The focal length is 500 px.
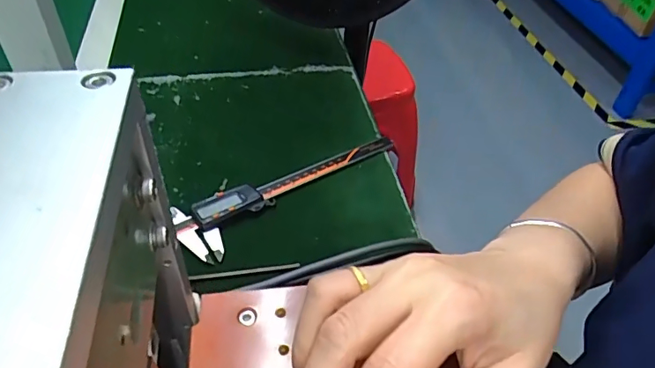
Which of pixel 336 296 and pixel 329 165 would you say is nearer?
pixel 336 296

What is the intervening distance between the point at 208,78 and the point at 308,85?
0.117 m

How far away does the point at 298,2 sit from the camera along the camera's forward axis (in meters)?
0.593

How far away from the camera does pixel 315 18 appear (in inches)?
23.95

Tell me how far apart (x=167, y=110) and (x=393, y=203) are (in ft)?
0.865

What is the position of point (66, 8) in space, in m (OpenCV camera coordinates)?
(-0.780, -0.526, 1.487)

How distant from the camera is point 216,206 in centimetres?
42.4

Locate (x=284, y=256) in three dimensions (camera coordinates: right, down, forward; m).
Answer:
(-0.036, 0.060, 0.408)

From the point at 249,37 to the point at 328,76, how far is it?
0.108 meters

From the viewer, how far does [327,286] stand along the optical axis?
200 millimetres

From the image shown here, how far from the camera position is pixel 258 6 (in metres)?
0.635

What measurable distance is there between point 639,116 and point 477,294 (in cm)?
208.6

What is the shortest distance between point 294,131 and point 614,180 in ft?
0.957

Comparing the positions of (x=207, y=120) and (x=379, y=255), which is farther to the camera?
(x=207, y=120)

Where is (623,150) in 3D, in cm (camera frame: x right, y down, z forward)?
(21.5, -2.4, 36.2)

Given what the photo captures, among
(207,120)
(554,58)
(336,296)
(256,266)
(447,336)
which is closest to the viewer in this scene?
(447,336)

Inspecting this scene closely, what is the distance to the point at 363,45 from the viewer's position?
0.621m

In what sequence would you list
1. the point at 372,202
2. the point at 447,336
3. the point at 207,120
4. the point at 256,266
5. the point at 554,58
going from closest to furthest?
the point at 447,336 → the point at 256,266 → the point at 372,202 → the point at 207,120 → the point at 554,58

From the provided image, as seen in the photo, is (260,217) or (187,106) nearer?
(260,217)

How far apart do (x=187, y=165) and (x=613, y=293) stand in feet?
1.197

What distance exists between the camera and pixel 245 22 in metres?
0.616

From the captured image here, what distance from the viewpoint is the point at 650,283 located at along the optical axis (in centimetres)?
24.7

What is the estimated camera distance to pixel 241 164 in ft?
1.631
